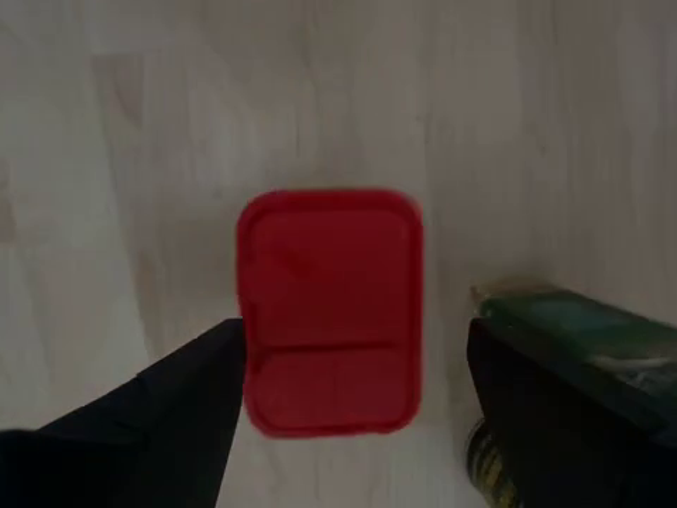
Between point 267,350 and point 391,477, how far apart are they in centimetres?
13.0

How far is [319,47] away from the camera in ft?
0.60

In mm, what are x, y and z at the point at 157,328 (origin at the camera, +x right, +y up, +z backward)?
(-77, -31, -189)

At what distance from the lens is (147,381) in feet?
0.23

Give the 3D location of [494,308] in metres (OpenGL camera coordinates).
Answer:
(0.064, -0.022, -0.191)

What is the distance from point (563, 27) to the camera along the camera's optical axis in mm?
192

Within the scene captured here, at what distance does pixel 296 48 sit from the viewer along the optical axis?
0.18 metres

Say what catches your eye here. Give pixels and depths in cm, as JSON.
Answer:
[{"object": "red tin", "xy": [332, 311], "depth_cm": 11.5}]

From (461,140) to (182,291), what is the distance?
0.435 feet

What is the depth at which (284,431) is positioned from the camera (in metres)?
0.12

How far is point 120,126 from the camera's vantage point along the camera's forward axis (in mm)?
177

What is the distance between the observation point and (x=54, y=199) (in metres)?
0.18

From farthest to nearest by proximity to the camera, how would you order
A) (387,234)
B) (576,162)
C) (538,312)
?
(576,162) > (538,312) > (387,234)

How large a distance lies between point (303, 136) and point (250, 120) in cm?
2.2

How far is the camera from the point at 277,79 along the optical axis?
18.2 centimetres

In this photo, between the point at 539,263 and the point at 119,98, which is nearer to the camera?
the point at 119,98

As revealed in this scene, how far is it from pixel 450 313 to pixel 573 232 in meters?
0.07

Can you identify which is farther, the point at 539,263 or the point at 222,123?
the point at 539,263
